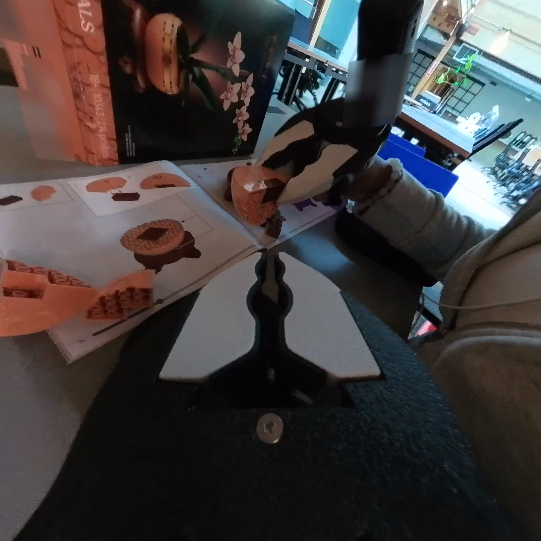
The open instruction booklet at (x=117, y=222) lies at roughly 21.5 cm from the camera.
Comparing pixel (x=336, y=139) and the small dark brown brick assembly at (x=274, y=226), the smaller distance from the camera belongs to pixel (x=336, y=139).
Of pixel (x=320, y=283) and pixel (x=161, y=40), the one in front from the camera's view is pixel (x=320, y=283).
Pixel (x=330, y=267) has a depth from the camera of 29.4 cm.
